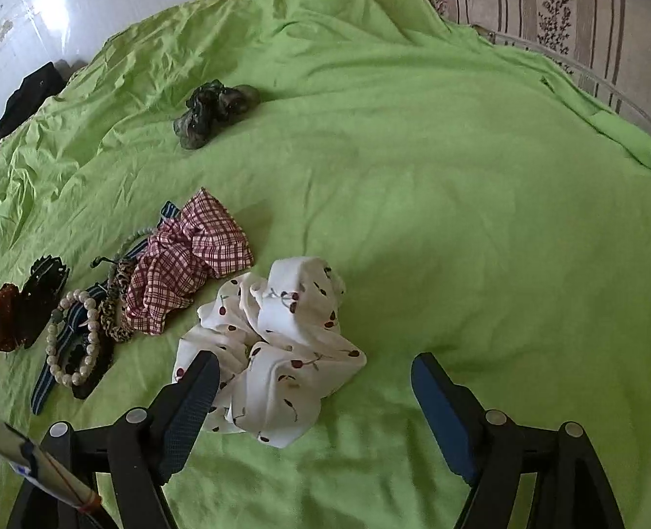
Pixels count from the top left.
Input: Check which of the point at <207, 90> and the point at <441, 321> is farther from the camera.
Output: point at <207, 90>
Input: The point at <546, 265> or the point at <268, 508>: which one is farther away from the camera?
Output: point at <546, 265>
Input: Check which of the point at <425, 37> and the point at <249, 155> is farther from the camera.
Output: point at <425, 37>
Input: Find the distance between the point at <144, 106> and the camera. (Unit: centimeters) Digits only.
Output: 34.8
Input: Give the 3D distance separating the point at <144, 106> and the point at <207, 90>. (Unit: centimeters) Digits only.
Output: 15.0
